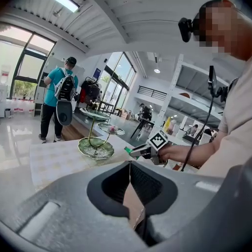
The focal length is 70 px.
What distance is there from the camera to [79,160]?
370mm

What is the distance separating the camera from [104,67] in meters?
3.104

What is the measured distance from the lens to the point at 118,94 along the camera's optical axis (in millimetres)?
5472

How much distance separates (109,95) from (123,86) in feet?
5.118

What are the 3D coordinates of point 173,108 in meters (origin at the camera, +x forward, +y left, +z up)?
(1.119, -0.823, 0.302)

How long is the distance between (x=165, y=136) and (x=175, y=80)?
68.7 centimetres

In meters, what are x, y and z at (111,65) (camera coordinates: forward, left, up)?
(3.688, 0.908, 3.585)

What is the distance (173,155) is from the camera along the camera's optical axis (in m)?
0.274

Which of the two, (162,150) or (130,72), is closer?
(162,150)

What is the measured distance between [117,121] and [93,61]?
3215mm

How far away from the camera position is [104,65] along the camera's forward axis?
3.061m

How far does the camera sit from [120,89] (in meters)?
5.423

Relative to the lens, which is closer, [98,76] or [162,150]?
[162,150]

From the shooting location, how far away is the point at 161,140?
295 millimetres

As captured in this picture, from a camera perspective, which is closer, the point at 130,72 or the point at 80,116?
the point at 80,116

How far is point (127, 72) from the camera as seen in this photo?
5.077 m

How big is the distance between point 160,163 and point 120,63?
231.03 inches
